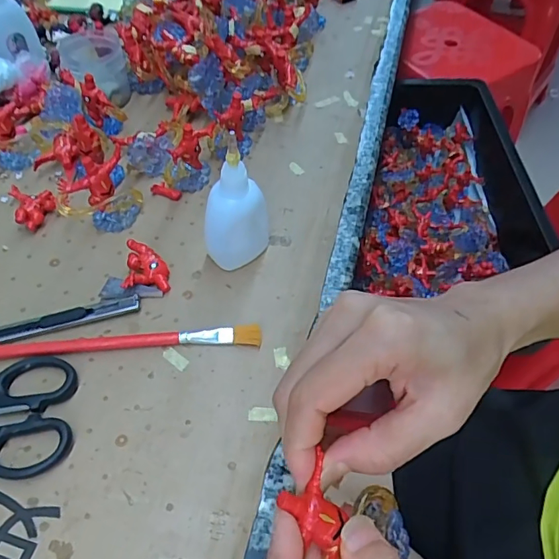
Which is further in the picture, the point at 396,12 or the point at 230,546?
the point at 396,12

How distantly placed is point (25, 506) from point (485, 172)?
0.703 meters

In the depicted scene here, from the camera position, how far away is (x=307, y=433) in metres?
0.189

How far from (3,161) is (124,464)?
28.0 cm

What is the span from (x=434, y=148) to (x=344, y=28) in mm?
292

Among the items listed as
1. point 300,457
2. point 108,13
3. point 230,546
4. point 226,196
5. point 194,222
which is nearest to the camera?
point 300,457

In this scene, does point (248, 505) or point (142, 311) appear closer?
point (248, 505)

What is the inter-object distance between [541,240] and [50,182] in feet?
1.849

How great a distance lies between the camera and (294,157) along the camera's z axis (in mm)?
399

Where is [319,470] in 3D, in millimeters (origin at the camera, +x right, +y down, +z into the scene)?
(16, 78, 195)

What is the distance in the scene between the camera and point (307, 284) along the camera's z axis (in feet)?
1.068

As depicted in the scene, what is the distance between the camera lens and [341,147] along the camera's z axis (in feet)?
1.347

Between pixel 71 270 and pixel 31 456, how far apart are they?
0.128 metres

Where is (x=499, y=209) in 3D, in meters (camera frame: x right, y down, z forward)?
(0.308, -0.098, 0.685)

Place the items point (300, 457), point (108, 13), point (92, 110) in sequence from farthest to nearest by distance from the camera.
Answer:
point (108, 13) → point (92, 110) → point (300, 457)

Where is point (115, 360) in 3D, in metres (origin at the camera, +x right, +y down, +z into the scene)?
(-0.100, 0.050, 0.290)

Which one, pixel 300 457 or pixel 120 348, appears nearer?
pixel 300 457

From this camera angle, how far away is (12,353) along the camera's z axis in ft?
0.945

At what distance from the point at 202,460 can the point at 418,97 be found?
0.690 metres

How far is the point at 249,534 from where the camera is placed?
23.9 cm

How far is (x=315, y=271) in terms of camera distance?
33.4 centimetres

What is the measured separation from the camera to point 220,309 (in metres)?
0.312

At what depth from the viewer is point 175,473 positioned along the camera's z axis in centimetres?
25.1
